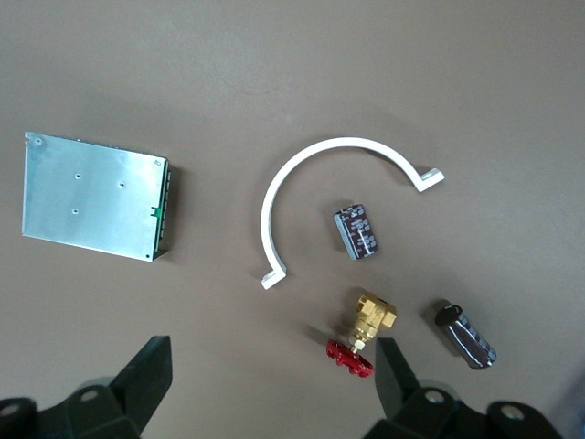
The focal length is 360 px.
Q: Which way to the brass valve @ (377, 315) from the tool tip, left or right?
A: Right
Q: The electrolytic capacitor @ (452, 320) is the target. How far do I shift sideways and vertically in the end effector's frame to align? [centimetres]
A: Right 16.1 centimetres, then down 4.7 centimetres
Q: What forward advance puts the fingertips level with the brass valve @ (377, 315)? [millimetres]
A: 177 millimetres
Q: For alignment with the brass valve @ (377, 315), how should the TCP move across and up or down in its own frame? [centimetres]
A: Right 8.9 centimetres, then down 4.3 centimetres
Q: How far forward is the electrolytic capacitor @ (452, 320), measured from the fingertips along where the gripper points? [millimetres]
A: 172 millimetres
